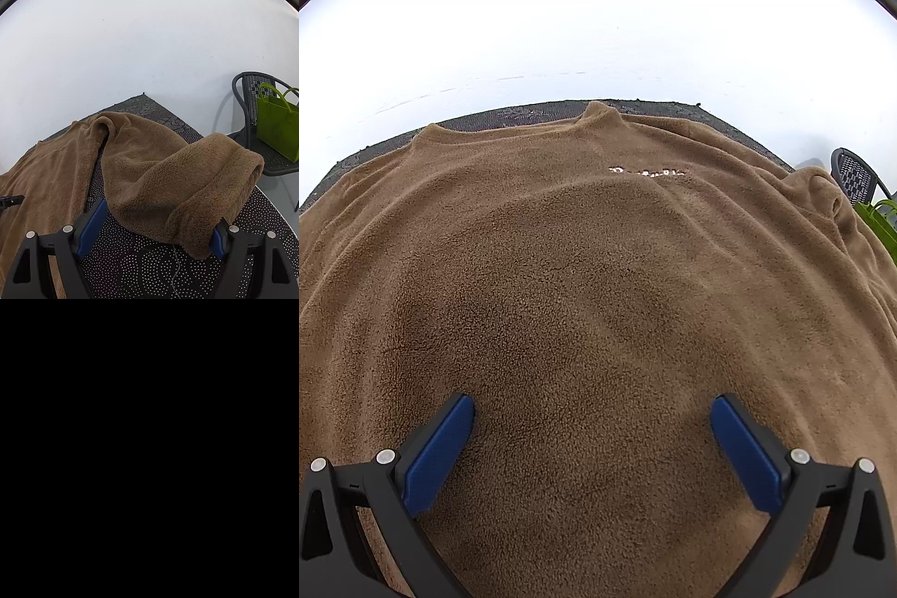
- Determine the distance from the dark dotted tablecloth at (263,221) to the spot at pixel (142,267). (Unit: millimeters) No need to be exact.
- Approximately 121 mm
- Is the spot at pixel (167,223) more distant from the camera than 200 mm?
- No
- Which of these two is further from the camera: the spot at pixel (174,257), the spot at pixel (224,240)?
- The spot at pixel (174,257)
- From this vantage point, how far off is the spot at pixel (226,234)? (Unit: millimeters) No need to be exact.
- Approximately 65 mm
- How far back from the lens is the dark dotted tablecloth at (263,221)? (Unit: millimeters) No need to be exact.
- Approximately 89 mm
